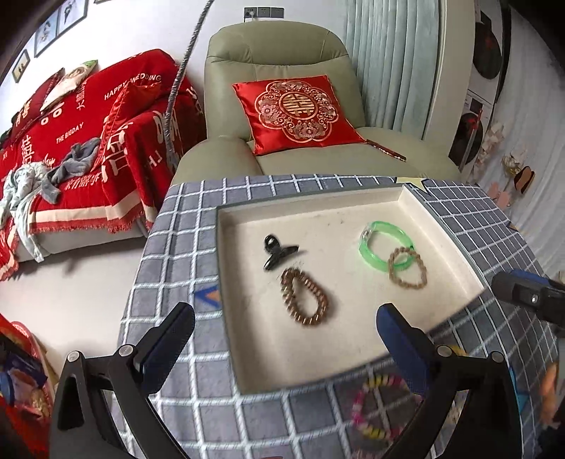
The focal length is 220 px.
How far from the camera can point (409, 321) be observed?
189 mm

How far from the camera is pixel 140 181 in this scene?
0.580 metres

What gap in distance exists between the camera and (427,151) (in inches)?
26.69

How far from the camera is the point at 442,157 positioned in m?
0.649

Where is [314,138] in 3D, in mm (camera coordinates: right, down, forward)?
(102, -356, 689)

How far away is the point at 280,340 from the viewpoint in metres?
0.180

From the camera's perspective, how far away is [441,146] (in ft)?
2.876

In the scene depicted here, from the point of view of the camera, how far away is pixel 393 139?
29.42 inches

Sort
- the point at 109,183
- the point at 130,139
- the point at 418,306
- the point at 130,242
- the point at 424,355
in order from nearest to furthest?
the point at 424,355 → the point at 418,306 → the point at 130,139 → the point at 109,183 → the point at 130,242

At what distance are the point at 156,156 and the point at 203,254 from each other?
544 mm

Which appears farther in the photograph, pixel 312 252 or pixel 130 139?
pixel 130 139

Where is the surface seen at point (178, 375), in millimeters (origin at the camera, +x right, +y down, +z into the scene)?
(-97, 122, 154)

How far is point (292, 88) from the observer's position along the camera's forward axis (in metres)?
0.692

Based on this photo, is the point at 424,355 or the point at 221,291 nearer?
the point at 424,355

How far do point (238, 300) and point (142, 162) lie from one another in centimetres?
63.1

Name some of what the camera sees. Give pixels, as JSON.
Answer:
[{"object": "red throw", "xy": [73, 112]}, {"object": "armchair", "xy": [283, 46]}]

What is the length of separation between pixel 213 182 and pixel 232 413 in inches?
13.28

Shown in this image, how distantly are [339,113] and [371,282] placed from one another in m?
0.764
